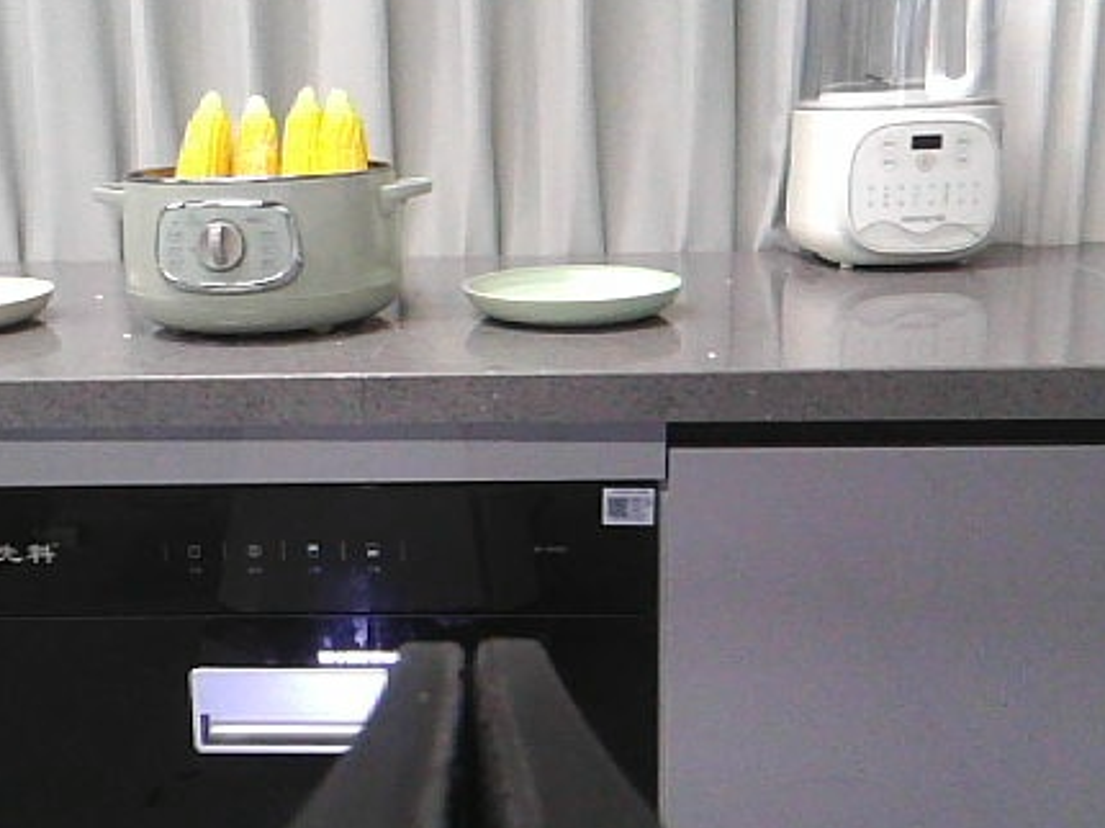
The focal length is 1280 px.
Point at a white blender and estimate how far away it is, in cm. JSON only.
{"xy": [892, 86], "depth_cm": 134.8}
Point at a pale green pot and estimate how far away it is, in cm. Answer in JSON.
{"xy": [258, 255], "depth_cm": 101.9}
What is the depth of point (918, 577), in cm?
95.5
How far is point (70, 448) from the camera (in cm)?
98.0
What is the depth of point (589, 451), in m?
0.952
